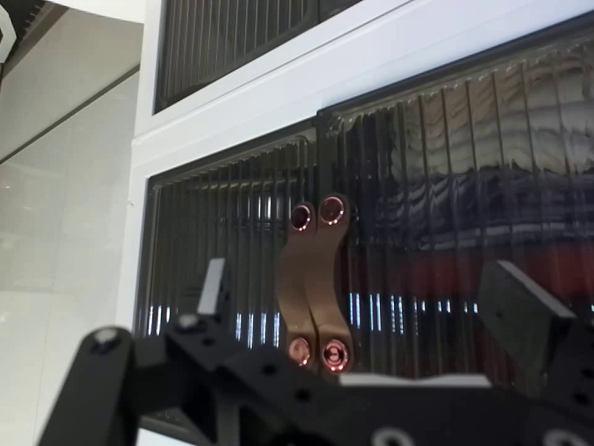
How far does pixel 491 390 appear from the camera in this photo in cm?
9.7

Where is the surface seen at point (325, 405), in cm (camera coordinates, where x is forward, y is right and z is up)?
(8.2, 0.5, -3.3)

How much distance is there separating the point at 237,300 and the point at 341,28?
0.180 metres

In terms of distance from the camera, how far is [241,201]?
0.316 metres

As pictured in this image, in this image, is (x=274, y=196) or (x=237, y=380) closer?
(x=237, y=380)

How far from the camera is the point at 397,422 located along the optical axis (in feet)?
0.259

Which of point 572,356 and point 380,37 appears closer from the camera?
point 572,356

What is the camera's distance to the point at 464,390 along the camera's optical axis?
0.318ft

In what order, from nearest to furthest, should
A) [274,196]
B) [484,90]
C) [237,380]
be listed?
1. [237,380]
2. [484,90]
3. [274,196]

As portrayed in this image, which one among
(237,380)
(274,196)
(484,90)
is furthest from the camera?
(274,196)

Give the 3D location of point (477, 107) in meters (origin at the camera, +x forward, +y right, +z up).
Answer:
(0.220, 0.085, 0.054)

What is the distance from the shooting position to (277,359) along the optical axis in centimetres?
9.4

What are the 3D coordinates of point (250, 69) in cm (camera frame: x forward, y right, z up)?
(30.4, -3.1, 10.4)

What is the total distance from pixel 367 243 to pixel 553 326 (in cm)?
12.3

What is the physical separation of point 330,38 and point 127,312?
0.920ft

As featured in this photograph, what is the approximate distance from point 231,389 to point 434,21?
20.5 centimetres

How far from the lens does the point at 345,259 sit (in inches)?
9.76

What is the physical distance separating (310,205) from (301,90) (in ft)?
0.228

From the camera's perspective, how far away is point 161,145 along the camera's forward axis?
0.386 metres

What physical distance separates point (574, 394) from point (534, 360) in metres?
0.049

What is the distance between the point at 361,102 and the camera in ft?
0.834

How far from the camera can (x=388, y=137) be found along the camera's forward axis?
0.803 ft

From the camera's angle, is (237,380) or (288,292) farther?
(288,292)
